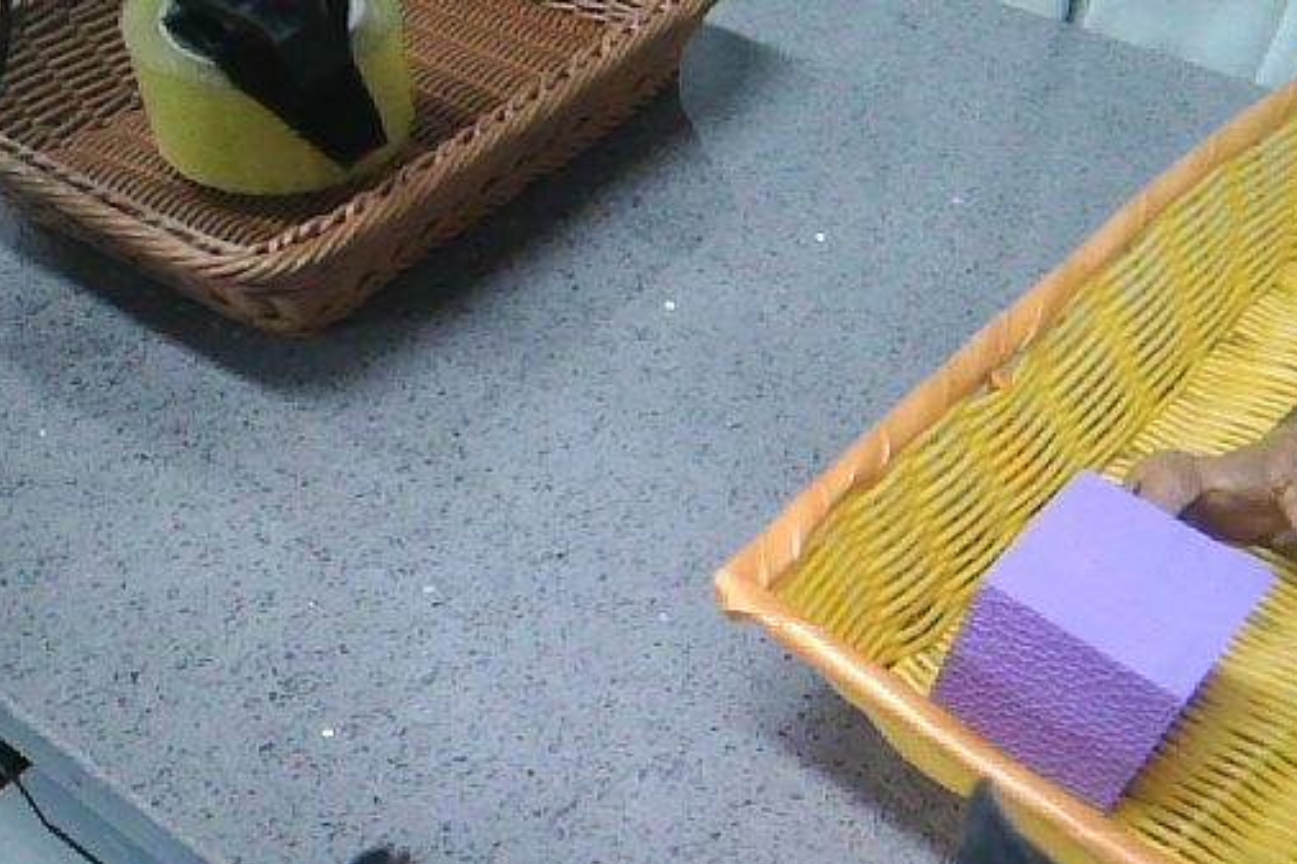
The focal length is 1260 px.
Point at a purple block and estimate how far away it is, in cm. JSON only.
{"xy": [1111, 608], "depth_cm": 33.2}
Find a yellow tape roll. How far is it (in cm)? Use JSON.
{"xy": [221, 139], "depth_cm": 50.8}
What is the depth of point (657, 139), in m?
0.612
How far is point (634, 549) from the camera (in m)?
0.440
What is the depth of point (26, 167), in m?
0.467
